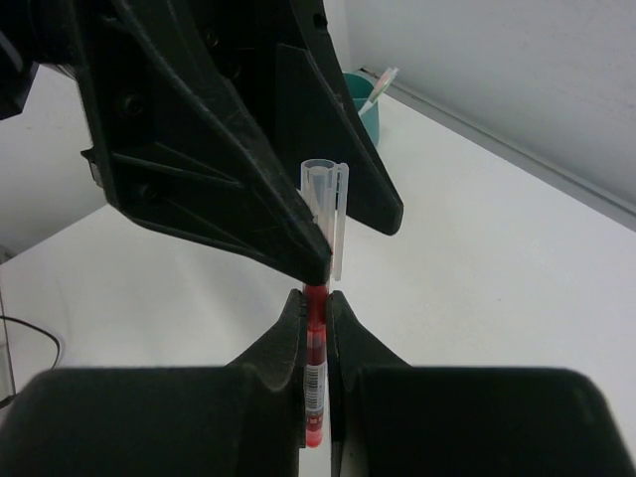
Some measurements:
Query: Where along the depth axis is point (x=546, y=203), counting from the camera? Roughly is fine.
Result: 50 centimeters.
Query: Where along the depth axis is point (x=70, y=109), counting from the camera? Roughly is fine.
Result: 62 centimeters.
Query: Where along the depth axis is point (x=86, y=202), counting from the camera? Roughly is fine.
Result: 72 centimeters.
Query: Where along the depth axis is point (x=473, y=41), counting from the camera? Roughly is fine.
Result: 58 centimeters.
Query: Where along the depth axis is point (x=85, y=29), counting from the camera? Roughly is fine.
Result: 10 centimeters.
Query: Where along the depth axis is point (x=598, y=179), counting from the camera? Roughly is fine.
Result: 53 centimeters.
